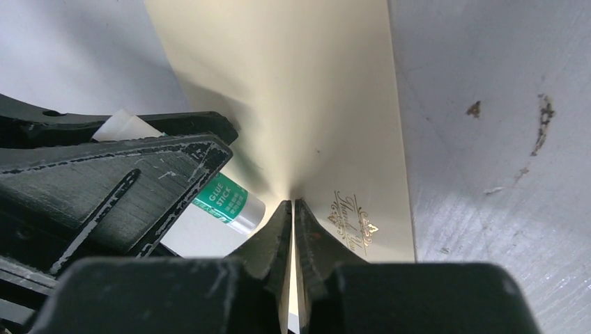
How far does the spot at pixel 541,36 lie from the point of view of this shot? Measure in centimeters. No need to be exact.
about 7 cm
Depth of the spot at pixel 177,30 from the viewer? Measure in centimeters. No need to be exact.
about 13 cm
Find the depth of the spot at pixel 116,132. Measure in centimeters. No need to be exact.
about 12 cm
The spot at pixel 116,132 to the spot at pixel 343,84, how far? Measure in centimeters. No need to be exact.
about 9 cm
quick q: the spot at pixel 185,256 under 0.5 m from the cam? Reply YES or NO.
YES
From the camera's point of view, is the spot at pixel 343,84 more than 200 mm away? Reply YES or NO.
NO
